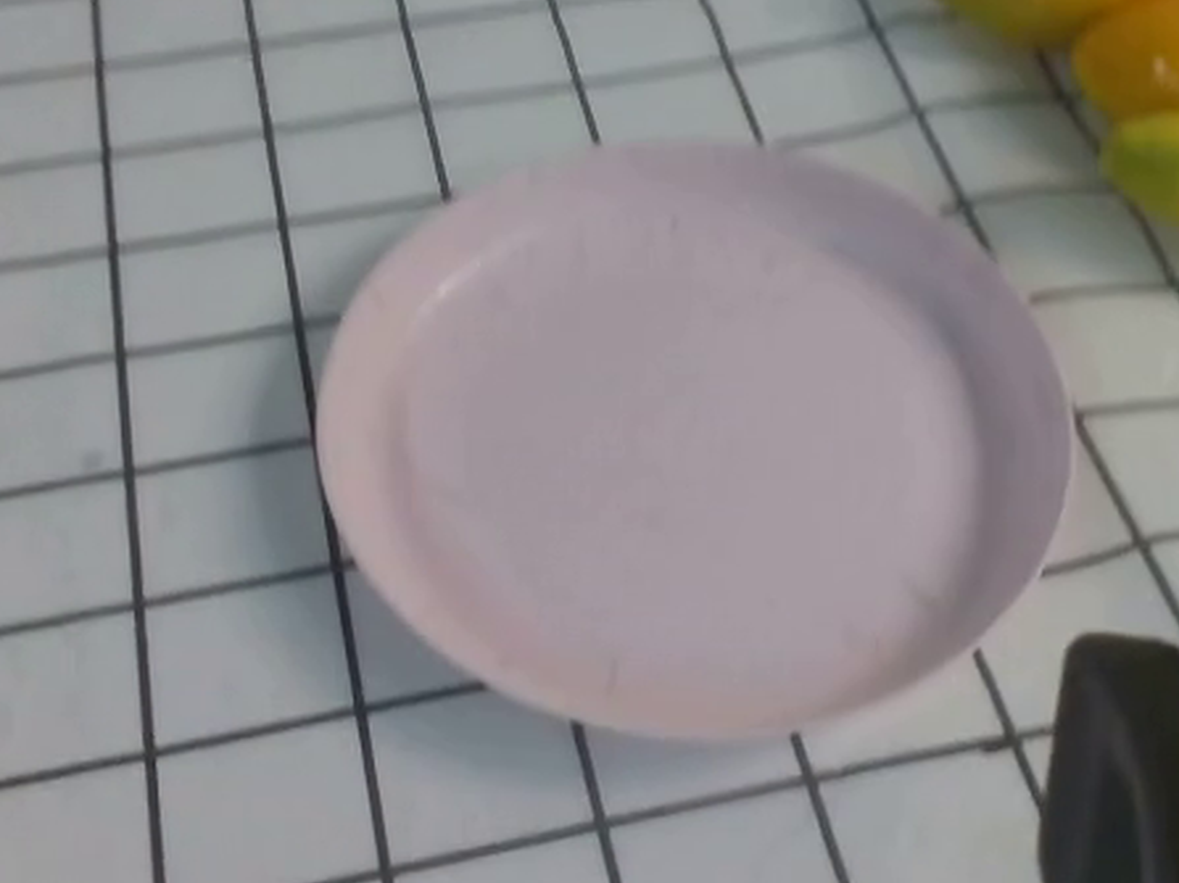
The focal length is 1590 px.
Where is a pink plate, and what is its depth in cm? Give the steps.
Location: (684, 438)
Edge pixels: (317, 440), (1069, 440)
Span in pixels = 1069 - 317 = 752 px
Real span ≈ 18.3 cm
Depth = focal length * real span / span in pixels = 1590 * 18.3 / 752 = 38.7 cm
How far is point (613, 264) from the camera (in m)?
0.435
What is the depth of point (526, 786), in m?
0.355
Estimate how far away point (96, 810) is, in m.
0.354
